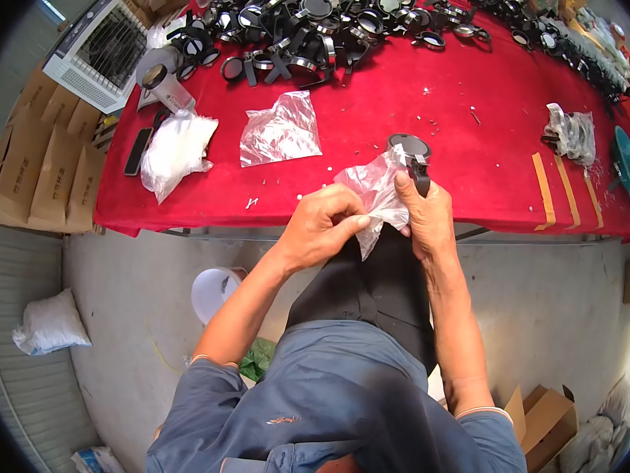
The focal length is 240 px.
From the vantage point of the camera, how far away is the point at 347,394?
273mm

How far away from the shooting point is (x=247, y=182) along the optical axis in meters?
0.458

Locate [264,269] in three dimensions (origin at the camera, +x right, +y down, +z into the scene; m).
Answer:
(-0.070, 0.045, 0.330)

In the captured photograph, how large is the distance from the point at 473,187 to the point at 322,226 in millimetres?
327

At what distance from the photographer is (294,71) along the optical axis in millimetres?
453

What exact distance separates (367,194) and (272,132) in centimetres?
24.9

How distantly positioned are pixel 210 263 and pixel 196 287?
357mm

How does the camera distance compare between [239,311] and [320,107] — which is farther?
[320,107]

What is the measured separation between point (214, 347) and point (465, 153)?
22.93 inches

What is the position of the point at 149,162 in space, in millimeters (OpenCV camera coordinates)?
(-406, -179, 470)

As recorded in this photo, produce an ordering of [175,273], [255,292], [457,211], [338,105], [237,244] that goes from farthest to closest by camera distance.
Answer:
1. [175,273]
2. [237,244]
3. [338,105]
4. [457,211]
5. [255,292]

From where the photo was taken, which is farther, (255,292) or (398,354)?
(398,354)

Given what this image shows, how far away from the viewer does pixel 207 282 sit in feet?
3.141

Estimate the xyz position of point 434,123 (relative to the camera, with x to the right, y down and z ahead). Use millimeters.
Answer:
(248, -236, 422)

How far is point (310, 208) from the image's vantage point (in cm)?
29.7

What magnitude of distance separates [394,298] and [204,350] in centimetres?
37.8

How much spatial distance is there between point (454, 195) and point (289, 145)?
1.088 feet

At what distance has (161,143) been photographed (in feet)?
1.580

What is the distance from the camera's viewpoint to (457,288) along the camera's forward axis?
28.6 centimetres

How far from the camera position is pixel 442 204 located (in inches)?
11.38

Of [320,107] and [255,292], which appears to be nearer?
[255,292]

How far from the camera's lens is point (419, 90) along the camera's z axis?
438 mm

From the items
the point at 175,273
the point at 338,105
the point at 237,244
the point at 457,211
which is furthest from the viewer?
the point at 175,273
